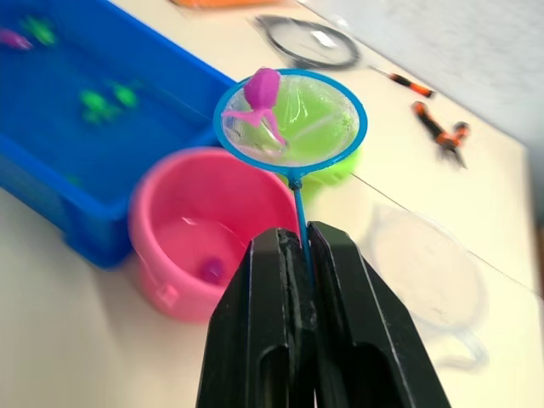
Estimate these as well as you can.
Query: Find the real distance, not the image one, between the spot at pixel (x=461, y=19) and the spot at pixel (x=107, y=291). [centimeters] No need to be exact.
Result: 70cm
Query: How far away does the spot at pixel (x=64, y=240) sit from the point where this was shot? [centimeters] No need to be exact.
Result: 25cm
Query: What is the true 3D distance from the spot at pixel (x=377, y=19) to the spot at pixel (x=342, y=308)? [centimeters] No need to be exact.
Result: 74cm
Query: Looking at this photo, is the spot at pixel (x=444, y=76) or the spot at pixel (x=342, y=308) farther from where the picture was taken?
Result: the spot at pixel (x=444, y=76)
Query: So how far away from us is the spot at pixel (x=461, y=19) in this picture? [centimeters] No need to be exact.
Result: 59cm
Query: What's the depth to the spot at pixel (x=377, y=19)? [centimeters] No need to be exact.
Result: 66cm
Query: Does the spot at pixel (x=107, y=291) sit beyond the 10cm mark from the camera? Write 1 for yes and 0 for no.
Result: 1
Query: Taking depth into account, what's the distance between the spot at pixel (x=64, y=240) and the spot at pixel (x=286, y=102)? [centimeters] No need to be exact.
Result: 20cm
